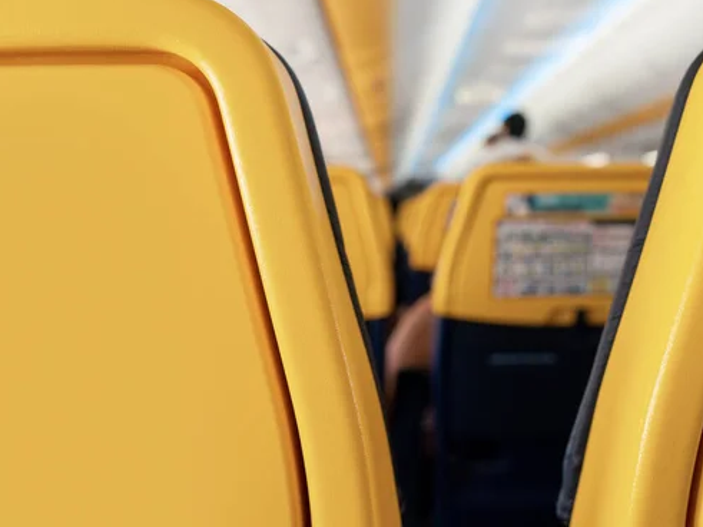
Compared to 0.2 metres, is the yellow seat backrest seen at column 533, row 238 wider? Return a boolean. true
What is the distance between the camera and the yellow seat backrest seen at column 533, row 238 (meters)? Digits only. 1.89
How far does the camera sit from the safety card (meters)? Digits only. 1.88
